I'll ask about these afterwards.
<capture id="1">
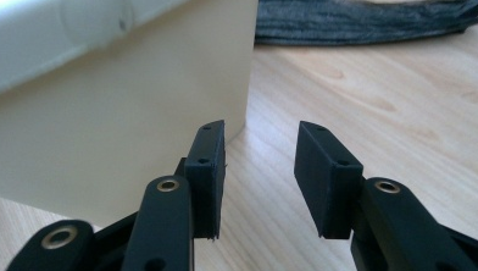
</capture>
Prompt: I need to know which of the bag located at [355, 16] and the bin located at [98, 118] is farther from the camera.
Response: the bag

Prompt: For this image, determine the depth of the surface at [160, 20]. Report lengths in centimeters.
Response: 8.3 centimetres

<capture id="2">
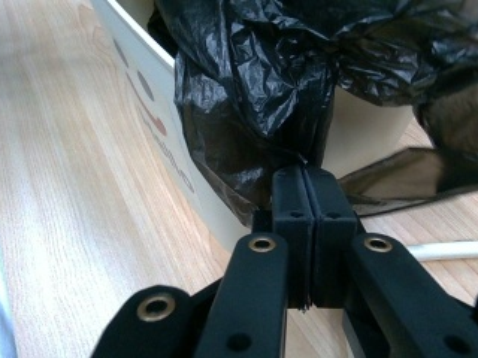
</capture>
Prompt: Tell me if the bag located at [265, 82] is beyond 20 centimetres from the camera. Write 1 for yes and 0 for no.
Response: 0

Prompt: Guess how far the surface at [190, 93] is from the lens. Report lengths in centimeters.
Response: 9.6 centimetres

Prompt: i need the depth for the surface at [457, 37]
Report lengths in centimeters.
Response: 7.9 centimetres

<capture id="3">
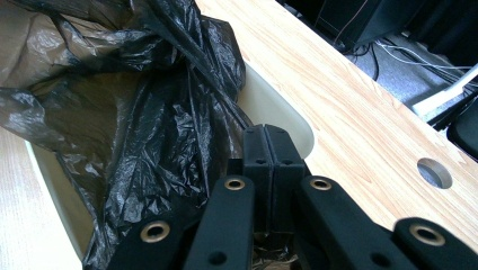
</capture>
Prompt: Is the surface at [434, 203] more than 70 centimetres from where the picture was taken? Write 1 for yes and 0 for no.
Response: 0

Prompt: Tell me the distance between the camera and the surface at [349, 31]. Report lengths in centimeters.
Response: 148.3 centimetres

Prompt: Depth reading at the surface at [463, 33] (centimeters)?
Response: 160.7 centimetres

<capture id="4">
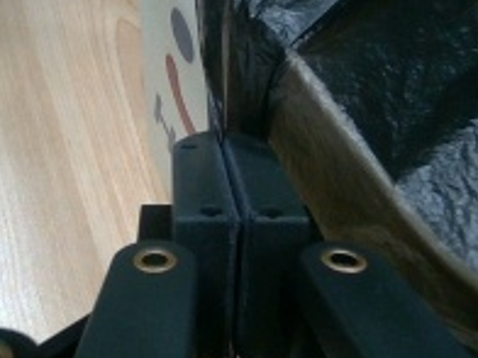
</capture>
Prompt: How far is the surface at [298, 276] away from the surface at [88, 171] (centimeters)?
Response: 17.0 centimetres

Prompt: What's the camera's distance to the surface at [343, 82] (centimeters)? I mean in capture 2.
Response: 9.2 centimetres

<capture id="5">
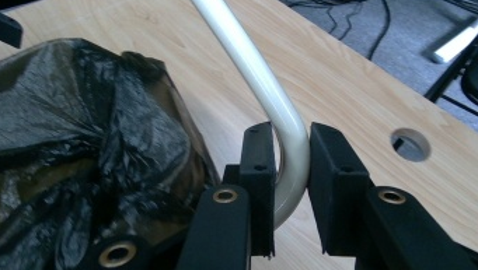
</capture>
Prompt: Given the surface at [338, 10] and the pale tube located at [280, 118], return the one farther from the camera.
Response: the surface at [338, 10]

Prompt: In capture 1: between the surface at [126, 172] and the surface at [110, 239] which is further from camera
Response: the surface at [126, 172]

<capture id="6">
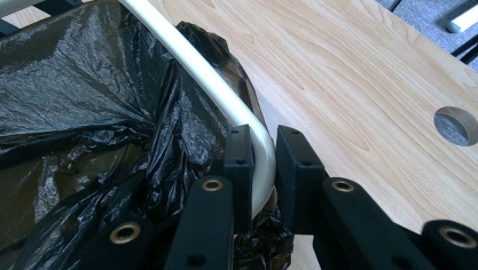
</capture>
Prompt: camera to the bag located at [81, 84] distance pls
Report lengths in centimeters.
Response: 15.3 centimetres

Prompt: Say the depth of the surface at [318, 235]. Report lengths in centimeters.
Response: 7.6 centimetres

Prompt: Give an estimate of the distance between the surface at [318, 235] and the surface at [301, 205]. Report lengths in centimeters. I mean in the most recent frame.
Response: 1.0 centimetres

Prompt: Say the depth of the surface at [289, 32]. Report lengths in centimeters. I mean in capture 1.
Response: 25.9 centimetres

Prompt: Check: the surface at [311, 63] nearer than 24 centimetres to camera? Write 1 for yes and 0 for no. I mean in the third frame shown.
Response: 0

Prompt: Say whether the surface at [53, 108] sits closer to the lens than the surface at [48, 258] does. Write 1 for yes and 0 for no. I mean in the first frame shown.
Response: 0

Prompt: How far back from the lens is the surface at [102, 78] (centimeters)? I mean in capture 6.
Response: 15.7 centimetres

